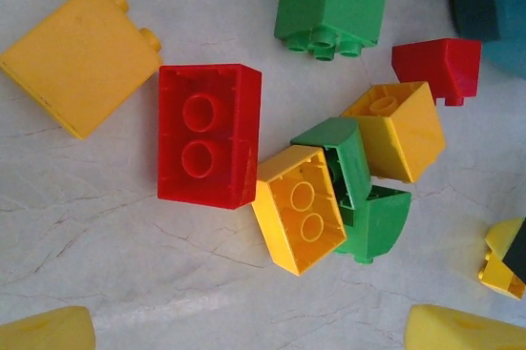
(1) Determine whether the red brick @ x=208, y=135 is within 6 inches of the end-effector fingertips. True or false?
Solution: True.
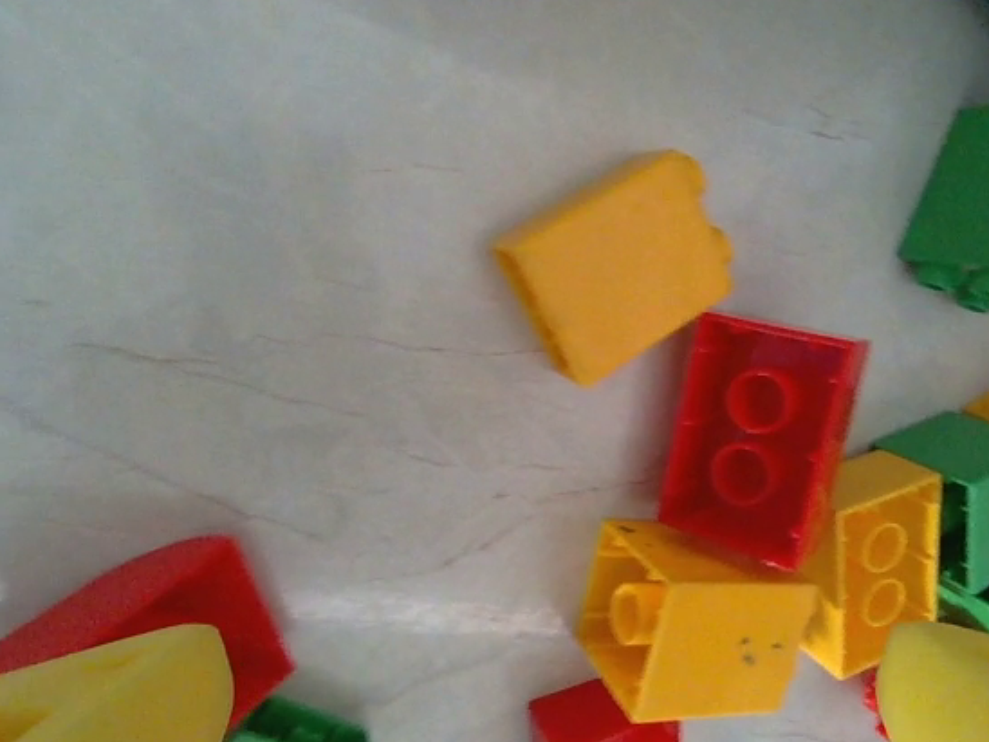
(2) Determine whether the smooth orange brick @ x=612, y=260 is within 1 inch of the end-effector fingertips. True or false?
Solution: False.
